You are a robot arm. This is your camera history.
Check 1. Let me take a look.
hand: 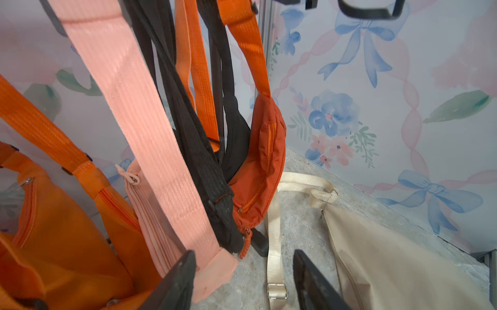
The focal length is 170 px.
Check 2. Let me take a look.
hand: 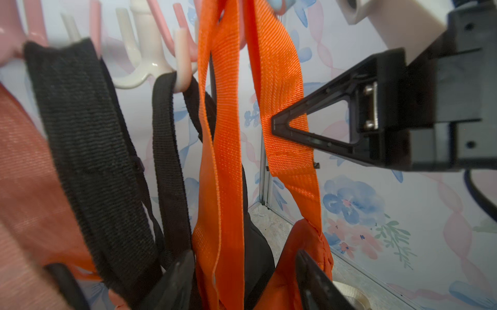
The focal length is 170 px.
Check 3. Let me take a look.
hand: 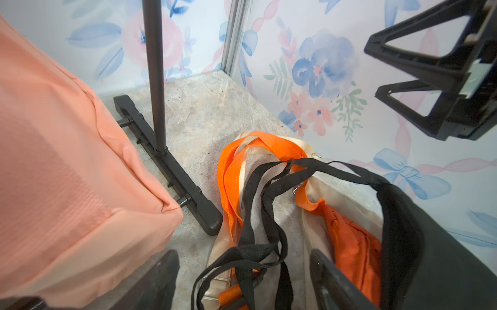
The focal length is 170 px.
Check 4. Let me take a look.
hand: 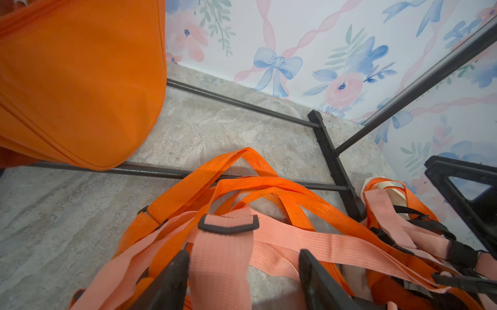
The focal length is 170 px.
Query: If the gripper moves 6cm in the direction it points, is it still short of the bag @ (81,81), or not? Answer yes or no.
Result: yes
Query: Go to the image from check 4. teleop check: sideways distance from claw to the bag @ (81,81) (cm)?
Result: 17.1cm left
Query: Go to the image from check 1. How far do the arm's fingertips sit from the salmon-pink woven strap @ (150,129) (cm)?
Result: approx. 11.9cm
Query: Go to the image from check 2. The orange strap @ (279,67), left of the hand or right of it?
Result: right
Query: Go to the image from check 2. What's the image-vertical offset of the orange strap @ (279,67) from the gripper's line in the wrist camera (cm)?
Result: 8.6cm up
